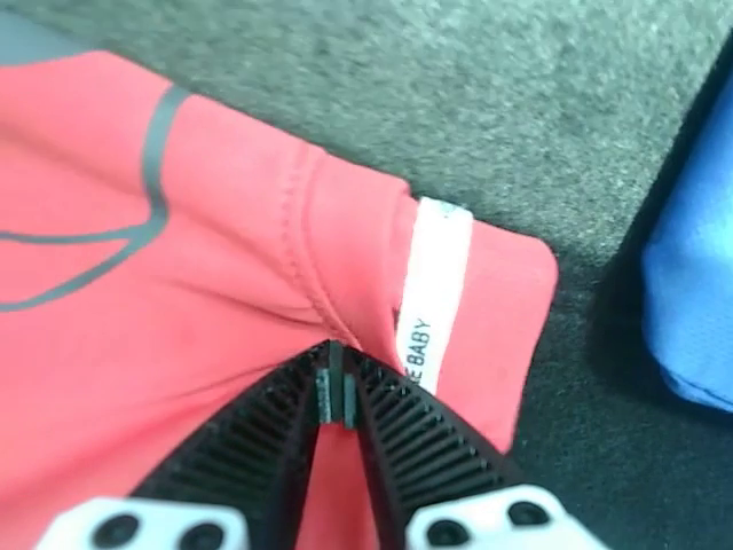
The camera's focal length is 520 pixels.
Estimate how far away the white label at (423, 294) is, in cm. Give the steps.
Physical size: about 1.4 cm
Edges: (403, 291), (459, 301)
Size in pixels = sqrt((459 - 403)^2 + (301 - 291)^2) = 57 px
Depth = focal length * physical size / size in pixels = 520 * 1.4 / 57 = 12.8 cm
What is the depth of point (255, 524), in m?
0.08
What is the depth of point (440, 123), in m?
0.13
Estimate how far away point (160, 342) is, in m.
0.13
